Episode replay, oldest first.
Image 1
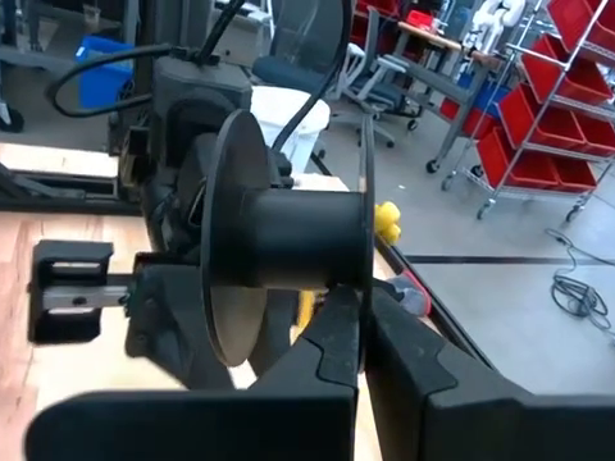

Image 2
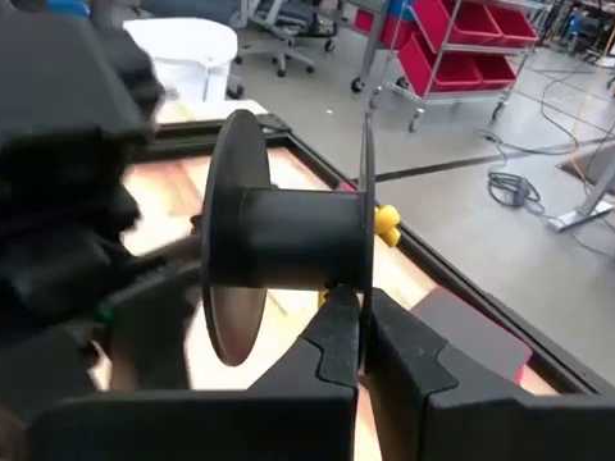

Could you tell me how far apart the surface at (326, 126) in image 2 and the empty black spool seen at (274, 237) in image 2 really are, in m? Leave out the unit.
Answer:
2.67
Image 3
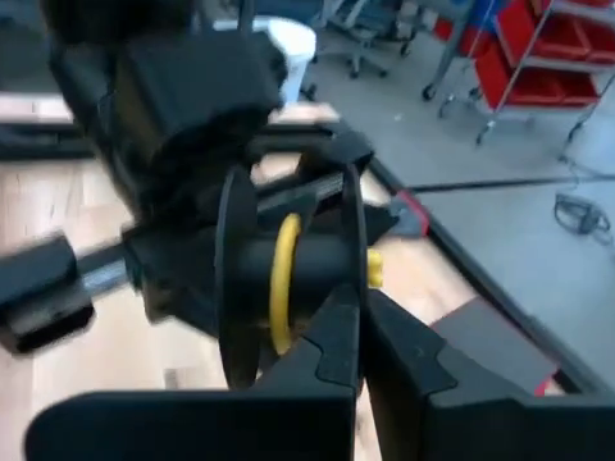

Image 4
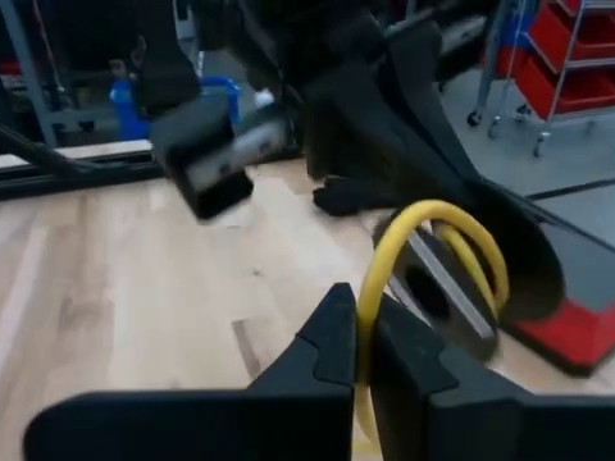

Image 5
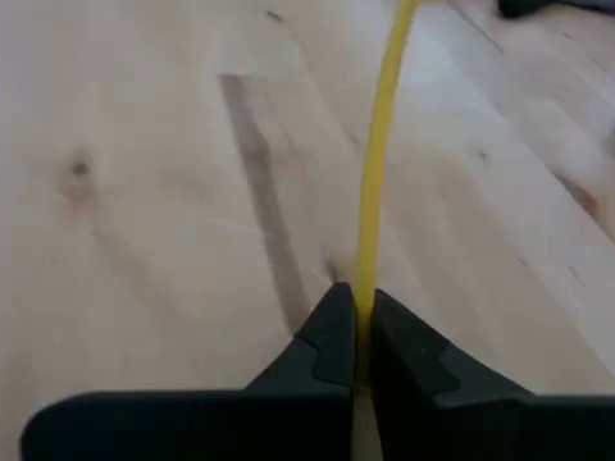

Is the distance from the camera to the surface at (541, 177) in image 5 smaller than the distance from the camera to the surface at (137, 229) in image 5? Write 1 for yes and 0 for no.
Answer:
0
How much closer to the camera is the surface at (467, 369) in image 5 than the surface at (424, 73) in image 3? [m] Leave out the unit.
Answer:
3.80
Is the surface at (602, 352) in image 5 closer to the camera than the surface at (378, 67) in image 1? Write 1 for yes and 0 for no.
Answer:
1
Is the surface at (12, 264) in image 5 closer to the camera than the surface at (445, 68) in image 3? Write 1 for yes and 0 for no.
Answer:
1
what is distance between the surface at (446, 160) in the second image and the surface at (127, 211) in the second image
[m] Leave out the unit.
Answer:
2.71
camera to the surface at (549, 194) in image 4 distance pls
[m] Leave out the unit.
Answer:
2.24
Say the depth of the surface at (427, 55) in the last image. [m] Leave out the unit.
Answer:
0.22
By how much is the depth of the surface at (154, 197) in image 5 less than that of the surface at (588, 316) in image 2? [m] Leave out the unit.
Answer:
1.55
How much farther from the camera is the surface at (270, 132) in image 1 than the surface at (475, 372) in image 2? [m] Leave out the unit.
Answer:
1.58
